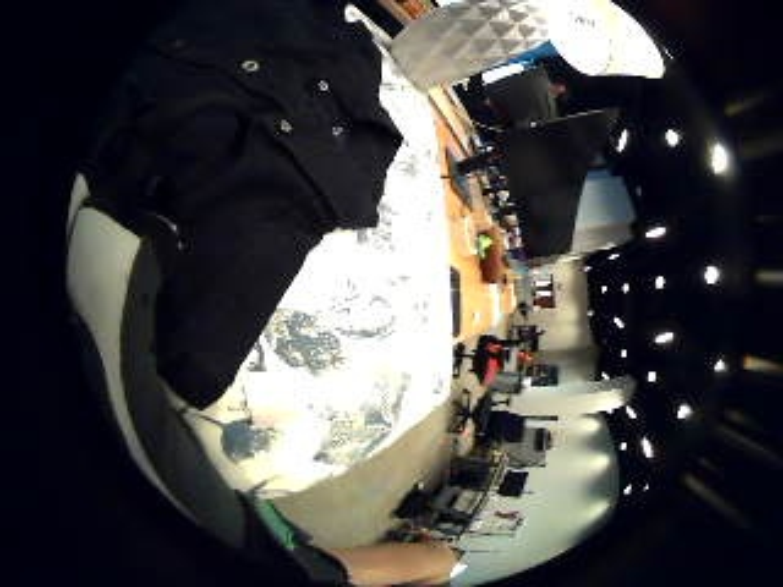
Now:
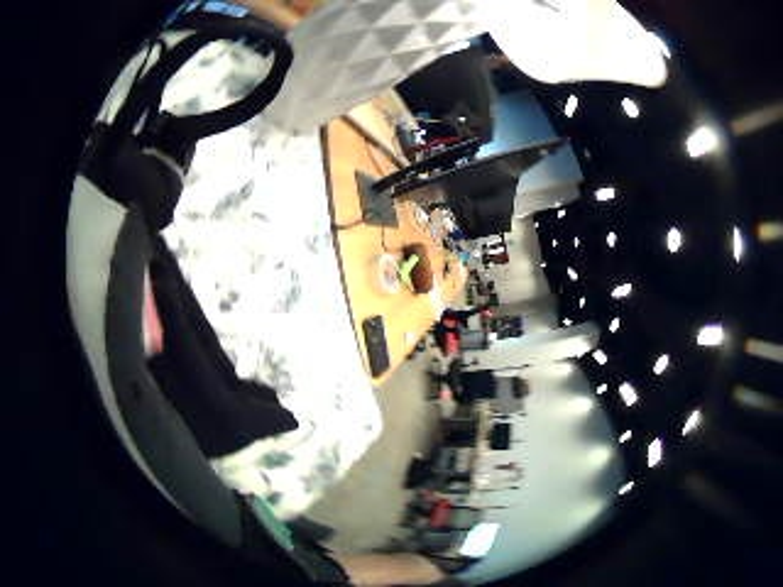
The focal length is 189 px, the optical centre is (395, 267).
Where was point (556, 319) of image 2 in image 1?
[594, 371]
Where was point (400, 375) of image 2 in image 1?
hidden
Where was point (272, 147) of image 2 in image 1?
[400, 80]
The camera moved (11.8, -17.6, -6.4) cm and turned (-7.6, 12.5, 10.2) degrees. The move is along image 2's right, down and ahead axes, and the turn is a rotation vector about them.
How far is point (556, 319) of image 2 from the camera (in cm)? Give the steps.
Same point in image 1: (594, 371)
Lens distortion: too large to triangulate
Depth by eye ~ 520.5 cm
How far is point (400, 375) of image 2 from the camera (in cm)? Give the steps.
Same point in image 1: hidden, so can't triangulate
Depth by eye ~ 220.0 cm
